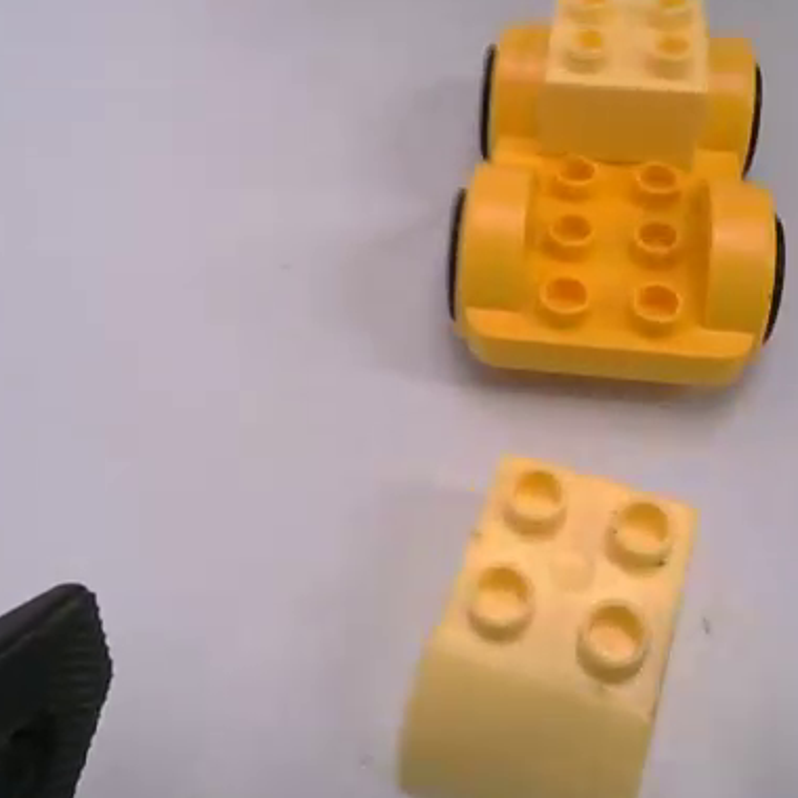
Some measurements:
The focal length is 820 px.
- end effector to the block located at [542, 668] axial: 0.3 in
